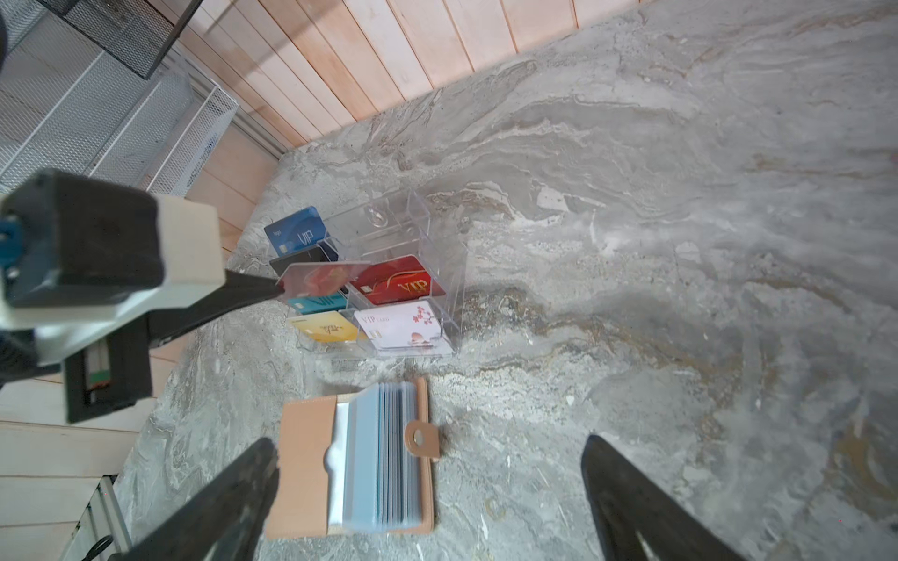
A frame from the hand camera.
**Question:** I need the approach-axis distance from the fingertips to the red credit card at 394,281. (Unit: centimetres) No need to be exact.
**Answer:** 18 centimetres.

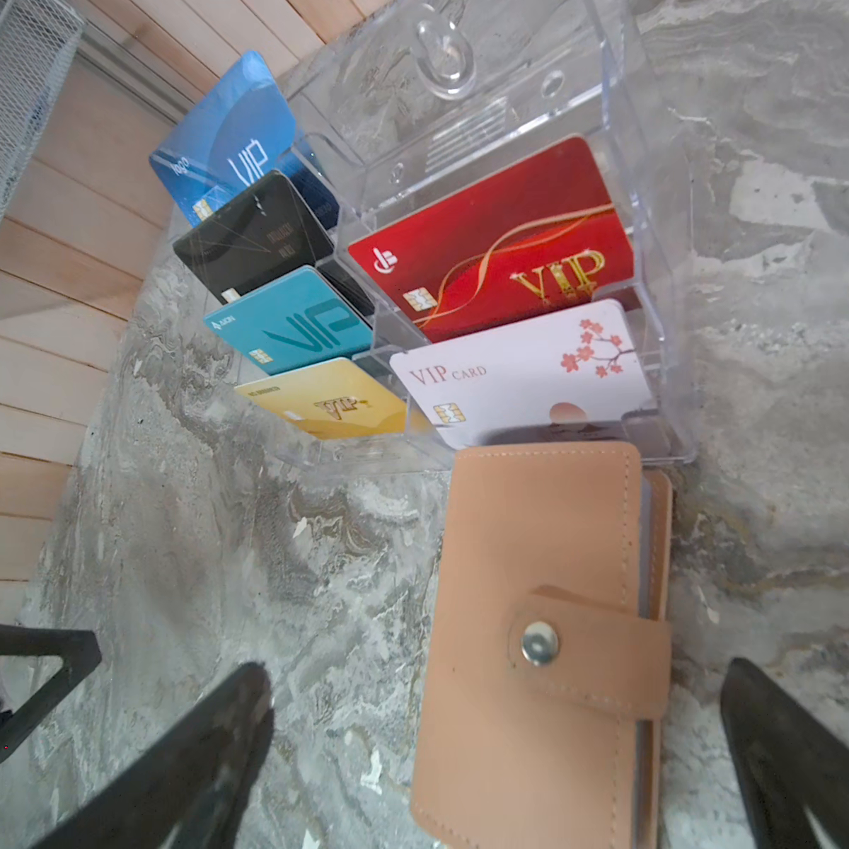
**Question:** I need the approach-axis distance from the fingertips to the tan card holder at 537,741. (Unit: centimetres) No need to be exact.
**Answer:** 1 centimetre.

